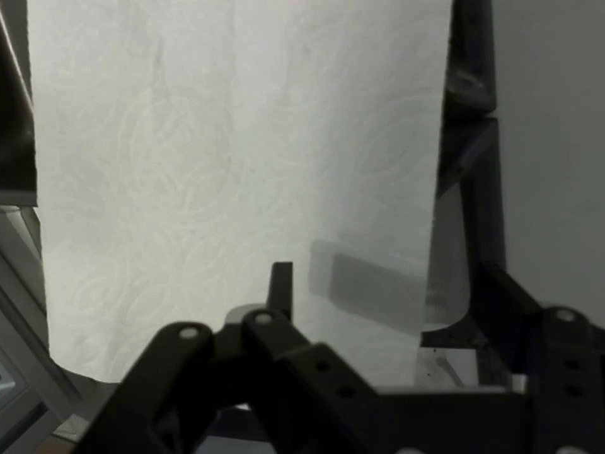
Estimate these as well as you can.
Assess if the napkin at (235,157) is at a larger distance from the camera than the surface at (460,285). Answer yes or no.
no
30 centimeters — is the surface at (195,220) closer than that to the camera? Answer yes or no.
yes
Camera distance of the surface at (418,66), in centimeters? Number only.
14.1
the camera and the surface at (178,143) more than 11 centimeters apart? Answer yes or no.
yes
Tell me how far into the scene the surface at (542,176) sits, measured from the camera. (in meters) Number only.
0.232
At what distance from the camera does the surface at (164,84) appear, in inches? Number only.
7.3
